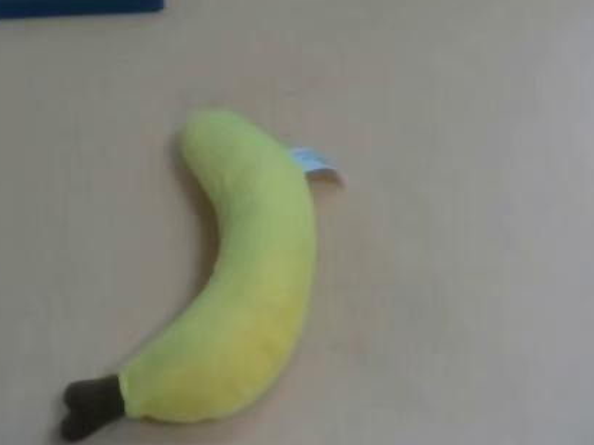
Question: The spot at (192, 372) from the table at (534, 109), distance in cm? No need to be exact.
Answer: Approximately 26 cm.

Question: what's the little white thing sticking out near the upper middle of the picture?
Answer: it's a small white label tag.

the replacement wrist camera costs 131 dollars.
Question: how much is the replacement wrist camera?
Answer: it costs 131 dollars.

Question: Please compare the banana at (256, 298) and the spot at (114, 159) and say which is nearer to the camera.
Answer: That would be the banana at (256, 298).

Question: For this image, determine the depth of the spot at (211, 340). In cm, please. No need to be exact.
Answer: About 36 cm from the camera.

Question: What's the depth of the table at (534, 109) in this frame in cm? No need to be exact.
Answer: Roughly 50 cm from the viewpoint.

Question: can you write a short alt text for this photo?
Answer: a yellow plush banana with a dark brown stem lies on a plain beige surface.

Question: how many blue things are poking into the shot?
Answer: there's just one, cut off by the edge of the picture.

